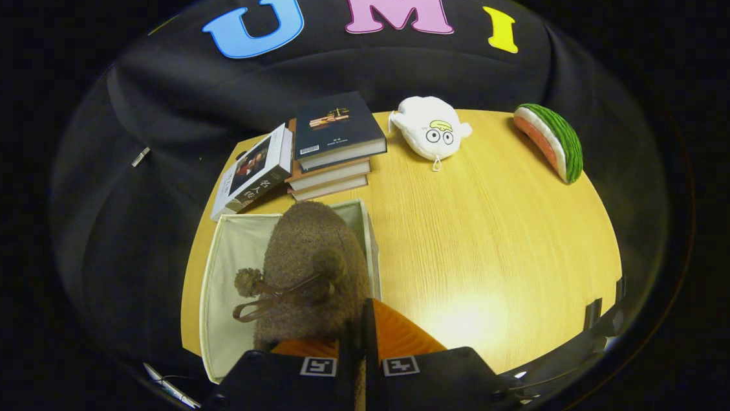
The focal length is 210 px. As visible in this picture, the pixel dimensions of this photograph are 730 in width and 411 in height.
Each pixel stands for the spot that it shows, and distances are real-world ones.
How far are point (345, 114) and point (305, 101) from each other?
1.059ft

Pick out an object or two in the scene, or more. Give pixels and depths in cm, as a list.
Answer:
- open storage box [225, 287]: 22.8 cm
- table [490, 248]: 32.6 cm
- brown fuzzy shoe [309, 267]: 12.6 cm

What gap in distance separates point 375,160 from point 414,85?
1.384 feet

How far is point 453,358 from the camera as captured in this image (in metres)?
0.058

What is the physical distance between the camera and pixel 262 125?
0.675 m

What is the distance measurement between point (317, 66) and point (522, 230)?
29.60 inches

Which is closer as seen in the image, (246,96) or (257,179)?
(257,179)

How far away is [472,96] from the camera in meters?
0.662

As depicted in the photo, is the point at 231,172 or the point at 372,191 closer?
the point at 372,191

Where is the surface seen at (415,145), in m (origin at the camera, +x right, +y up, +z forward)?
(0.108, 0.148, 0.432)

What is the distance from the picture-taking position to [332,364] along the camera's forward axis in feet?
0.198

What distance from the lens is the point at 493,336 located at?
0.231 metres

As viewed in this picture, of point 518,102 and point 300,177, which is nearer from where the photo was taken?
point 300,177

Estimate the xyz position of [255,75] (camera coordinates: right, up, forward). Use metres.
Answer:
(-0.354, 0.500, 0.499)

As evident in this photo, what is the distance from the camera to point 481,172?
0.428m

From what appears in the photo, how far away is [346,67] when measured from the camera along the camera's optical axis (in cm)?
54.7

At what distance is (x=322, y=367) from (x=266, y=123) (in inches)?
32.38

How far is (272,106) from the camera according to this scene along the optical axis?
0.621 m
